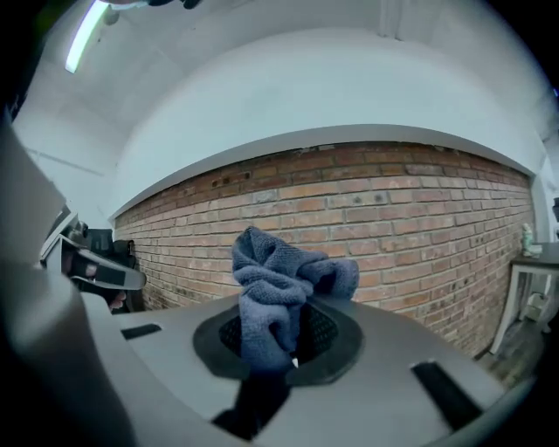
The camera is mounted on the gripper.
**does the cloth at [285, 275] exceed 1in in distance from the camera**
Yes.

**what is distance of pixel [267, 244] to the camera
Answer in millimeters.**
About 92mm.

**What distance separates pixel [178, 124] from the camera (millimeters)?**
About 607mm.

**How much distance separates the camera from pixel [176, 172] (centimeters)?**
About 54.8cm.

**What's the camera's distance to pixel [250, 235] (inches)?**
About 3.8in.

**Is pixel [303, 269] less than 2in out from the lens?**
No.

